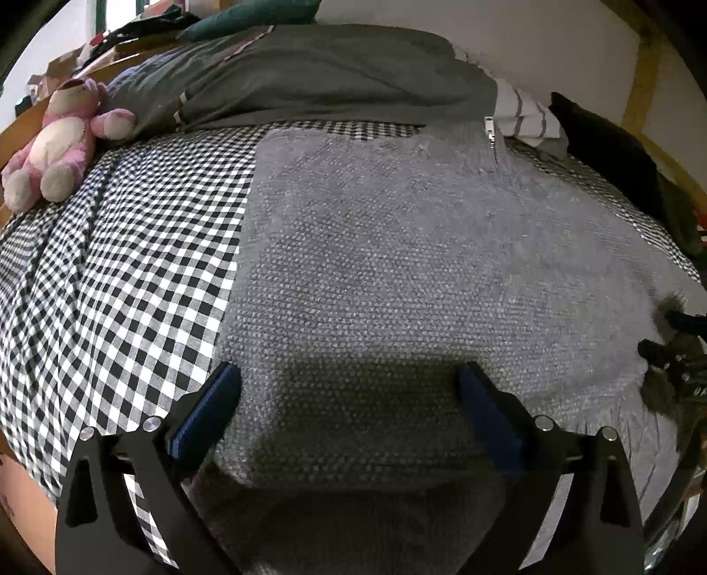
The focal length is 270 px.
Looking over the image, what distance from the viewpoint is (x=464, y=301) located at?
139 millimetres

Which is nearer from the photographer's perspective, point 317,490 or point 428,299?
point 317,490

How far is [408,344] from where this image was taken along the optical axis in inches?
4.82

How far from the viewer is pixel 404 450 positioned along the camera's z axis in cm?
9.4

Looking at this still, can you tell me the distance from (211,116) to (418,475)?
507 mm

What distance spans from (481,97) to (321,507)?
0.567 m

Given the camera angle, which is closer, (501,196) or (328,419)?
(328,419)

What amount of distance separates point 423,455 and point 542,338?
3.90 inches

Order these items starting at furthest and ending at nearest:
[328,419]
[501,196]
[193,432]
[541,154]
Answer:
[541,154]
[501,196]
[328,419]
[193,432]

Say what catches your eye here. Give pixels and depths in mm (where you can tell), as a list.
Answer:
- zip collar (489,128)
- black-and-white checked bedspread (133,266)
- striped pillow (526,115): 359 mm
- grey duvet (309,75): 331 mm
- pink plush bear (62,142)
- large grey knit sweater (398,266): 151 mm

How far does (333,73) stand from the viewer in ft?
1.092

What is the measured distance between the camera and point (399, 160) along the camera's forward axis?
0.229 meters

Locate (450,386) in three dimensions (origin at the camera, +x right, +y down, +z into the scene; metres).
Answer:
(0.045, 0.042, 0.112)

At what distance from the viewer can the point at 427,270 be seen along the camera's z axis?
15.0 centimetres

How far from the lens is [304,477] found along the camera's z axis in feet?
0.277

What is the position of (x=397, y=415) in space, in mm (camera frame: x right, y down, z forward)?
(19, 50, 104)

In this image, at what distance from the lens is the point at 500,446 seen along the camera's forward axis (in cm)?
6.9

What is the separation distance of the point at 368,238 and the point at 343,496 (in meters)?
0.136
